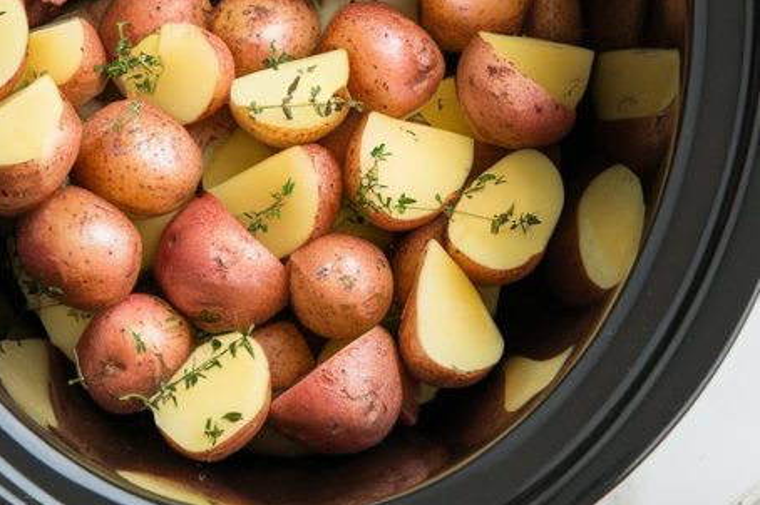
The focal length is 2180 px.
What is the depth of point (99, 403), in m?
0.68
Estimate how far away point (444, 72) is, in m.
0.71
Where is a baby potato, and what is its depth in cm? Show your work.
Position in the image: (81, 249)
Edges: (29, 211), (134, 285)
Apparent size = √((134 - 29)² + (285 - 211)²) = 128 px
Physical size ≈ 3.9 cm
Distance from the camera = focal length × physical size / apparent size = 2180 × 3.9 / 128 = 66.4 cm
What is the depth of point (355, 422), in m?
0.66
